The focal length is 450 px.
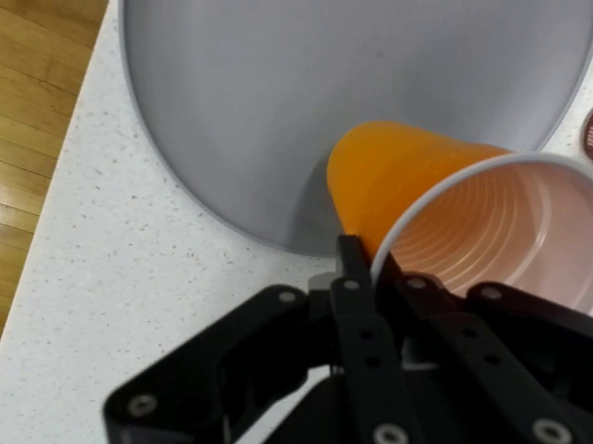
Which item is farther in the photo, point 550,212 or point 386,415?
point 550,212

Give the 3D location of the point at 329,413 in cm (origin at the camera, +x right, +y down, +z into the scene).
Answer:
(0.6, 3.6, 8.5)

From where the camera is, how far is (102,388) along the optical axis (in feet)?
1.164

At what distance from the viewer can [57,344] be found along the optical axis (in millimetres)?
326

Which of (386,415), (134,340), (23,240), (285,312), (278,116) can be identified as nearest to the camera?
(386,415)

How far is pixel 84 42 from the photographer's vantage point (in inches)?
38.91

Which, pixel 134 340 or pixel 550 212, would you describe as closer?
pixel 550 212

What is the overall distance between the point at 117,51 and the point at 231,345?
19.9 centimetres

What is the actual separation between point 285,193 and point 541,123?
0.552ft

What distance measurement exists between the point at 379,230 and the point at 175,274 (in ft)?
0.664

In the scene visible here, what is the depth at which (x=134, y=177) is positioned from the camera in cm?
27.4

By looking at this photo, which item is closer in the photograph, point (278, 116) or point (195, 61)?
point (195, 61)

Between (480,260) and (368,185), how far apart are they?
0.071 meters

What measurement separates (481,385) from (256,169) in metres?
0.217

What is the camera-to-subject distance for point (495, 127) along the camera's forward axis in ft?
0.973

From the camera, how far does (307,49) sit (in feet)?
0.826

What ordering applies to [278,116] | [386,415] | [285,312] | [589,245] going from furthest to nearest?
[278,116], [589,245], [285,312], [386,415]

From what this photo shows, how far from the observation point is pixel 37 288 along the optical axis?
0.300 meters

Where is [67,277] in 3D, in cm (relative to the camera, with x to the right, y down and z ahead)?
(-15.6, 3.7, 30.0)

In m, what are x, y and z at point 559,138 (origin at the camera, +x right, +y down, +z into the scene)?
(0.180, -0.057, 0.316)

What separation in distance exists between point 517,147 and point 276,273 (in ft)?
0.600

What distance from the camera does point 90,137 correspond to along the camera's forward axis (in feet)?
0.843

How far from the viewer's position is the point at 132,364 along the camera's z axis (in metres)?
0.349
